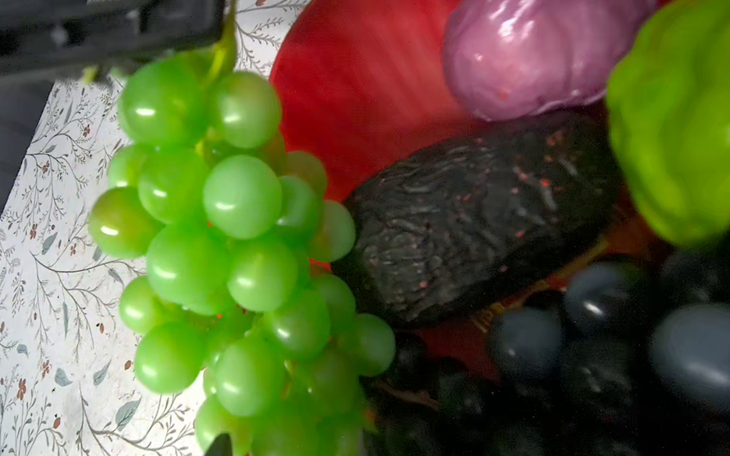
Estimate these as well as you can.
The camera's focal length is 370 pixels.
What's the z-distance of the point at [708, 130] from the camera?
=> 0.080 meters.
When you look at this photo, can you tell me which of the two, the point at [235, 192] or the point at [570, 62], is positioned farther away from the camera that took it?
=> The point at [570, 62].
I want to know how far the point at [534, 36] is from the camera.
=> 0.115 meters.
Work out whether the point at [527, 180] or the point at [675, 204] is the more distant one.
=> The point at [527, 180].
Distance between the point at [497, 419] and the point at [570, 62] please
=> 0.094 meters.
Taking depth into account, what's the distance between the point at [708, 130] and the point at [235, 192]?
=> 0.090 meters.
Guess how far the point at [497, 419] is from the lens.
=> 0.099 meters.
